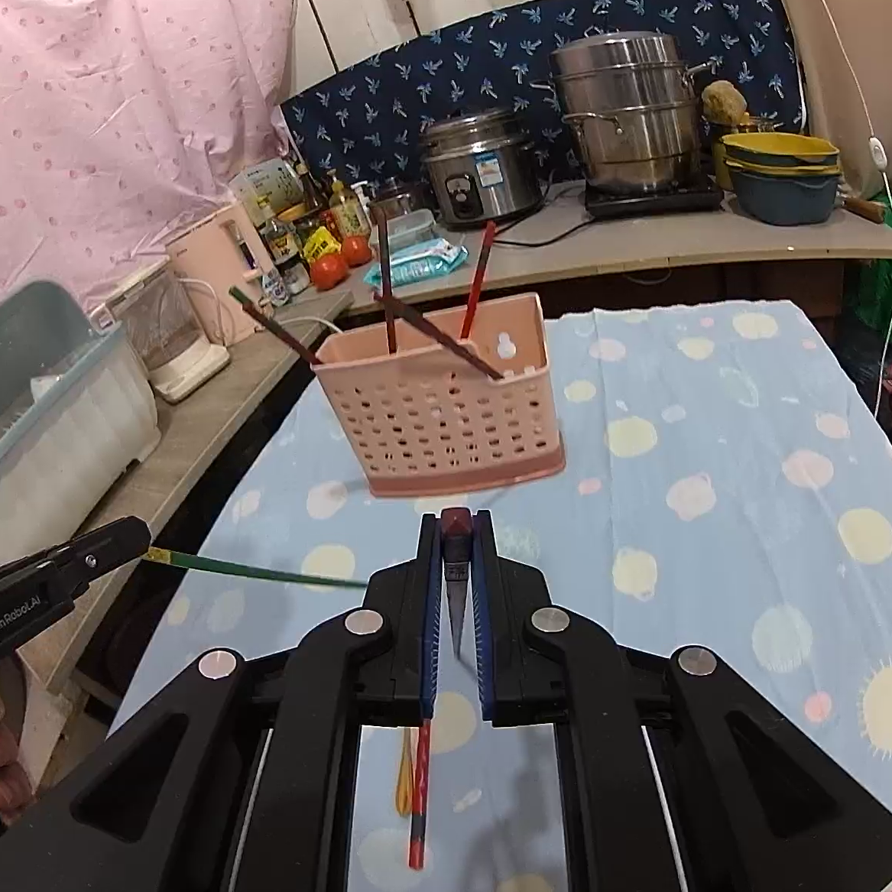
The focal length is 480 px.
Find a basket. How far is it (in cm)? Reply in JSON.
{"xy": [426, 424], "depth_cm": 38.2}
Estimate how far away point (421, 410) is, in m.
0.373
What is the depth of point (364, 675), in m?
0.067
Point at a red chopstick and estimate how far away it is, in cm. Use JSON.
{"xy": [478, 279], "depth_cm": 37.2}
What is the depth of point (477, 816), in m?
0.199
